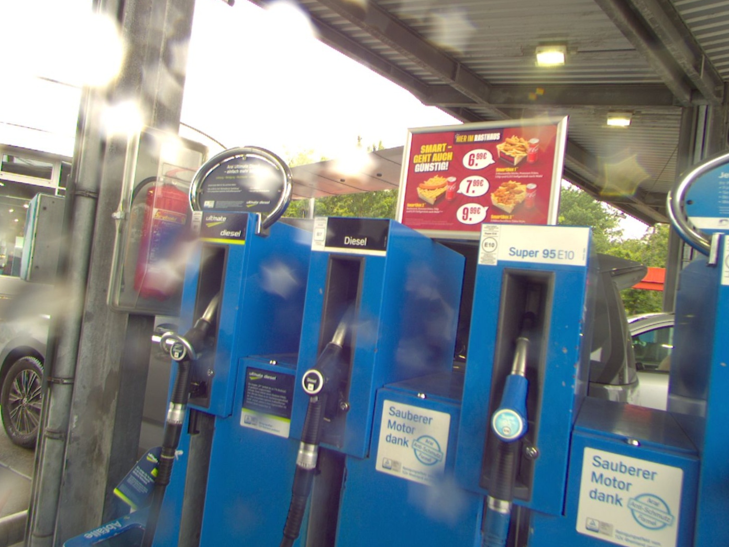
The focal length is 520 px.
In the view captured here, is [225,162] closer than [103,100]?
Yes

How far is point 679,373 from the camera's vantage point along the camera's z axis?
4.59 ft

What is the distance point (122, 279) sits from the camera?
1744 millimetres

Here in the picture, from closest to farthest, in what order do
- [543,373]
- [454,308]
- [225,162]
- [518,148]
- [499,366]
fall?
[518,148], [225,162], [454,308], [543,373], [499,366]

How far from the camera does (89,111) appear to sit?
200 centimetres

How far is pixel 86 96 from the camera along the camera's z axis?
208cm

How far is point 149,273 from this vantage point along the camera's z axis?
5.59 ft

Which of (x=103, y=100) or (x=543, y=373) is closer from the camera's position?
(x=103, y=100)

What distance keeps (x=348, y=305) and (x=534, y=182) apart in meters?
0.79

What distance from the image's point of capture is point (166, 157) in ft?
6.19

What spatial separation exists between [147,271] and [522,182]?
3.91 feet

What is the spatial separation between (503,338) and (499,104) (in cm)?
107

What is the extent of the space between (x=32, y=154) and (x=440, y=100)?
14463 millimetres

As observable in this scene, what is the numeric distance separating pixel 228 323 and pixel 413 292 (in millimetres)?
1758

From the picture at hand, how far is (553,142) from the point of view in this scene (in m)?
1.37

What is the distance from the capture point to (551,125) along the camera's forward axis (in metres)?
1.20

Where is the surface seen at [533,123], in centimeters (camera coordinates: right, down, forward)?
(44, -38, 140)

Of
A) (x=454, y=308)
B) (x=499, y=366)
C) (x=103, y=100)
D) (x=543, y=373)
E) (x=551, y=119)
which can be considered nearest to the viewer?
(x=551, y=119)

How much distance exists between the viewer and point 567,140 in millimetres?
1260

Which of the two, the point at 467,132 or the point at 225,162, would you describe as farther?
the point at 225,162

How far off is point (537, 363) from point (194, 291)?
4.82 feet

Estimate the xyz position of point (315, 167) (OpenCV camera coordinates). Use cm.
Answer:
(-135, -272, 1385)

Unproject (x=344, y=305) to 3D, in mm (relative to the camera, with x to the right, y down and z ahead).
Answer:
(-70, 101, 1704)
